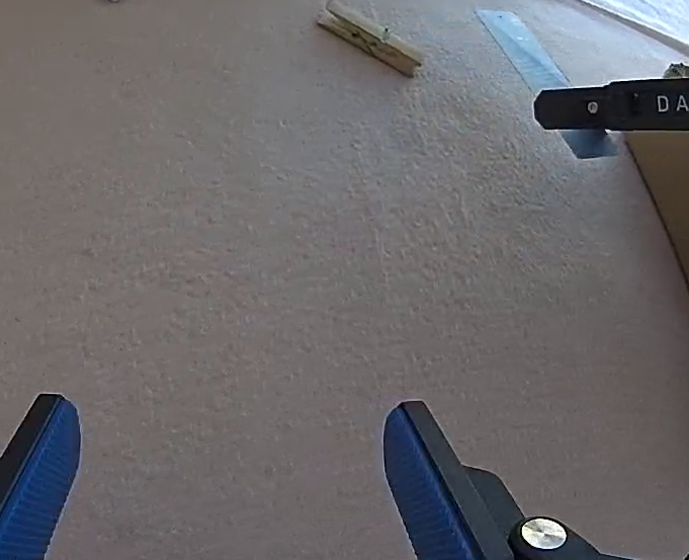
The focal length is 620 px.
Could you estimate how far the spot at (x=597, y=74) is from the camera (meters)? about 0.422 m
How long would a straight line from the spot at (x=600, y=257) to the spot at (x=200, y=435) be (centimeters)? about 23.5 cm
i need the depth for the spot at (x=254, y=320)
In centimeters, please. about 22.6 cm
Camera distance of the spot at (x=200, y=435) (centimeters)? about 19.9 cm
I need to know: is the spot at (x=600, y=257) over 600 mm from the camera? no
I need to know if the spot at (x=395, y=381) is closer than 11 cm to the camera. no
